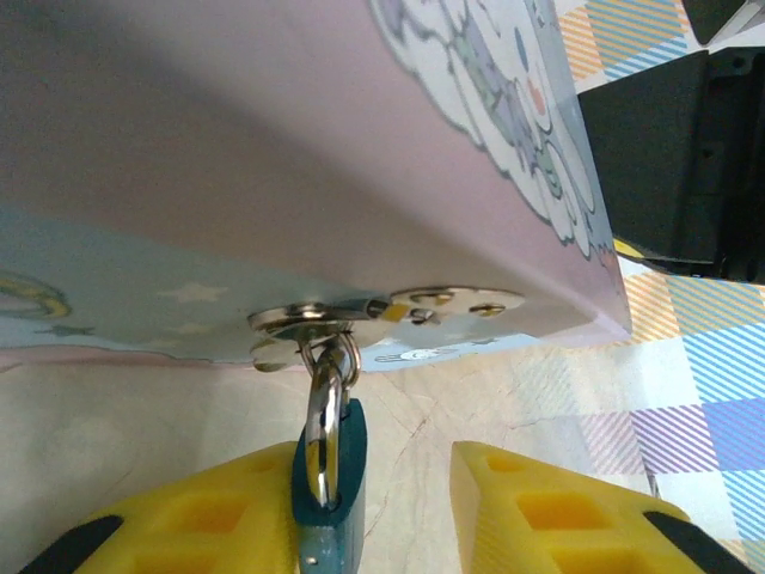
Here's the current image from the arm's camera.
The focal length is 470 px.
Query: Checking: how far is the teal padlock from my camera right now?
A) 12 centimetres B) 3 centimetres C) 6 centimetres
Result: C
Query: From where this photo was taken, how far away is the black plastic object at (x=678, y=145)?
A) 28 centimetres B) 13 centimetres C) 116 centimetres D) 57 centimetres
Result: B
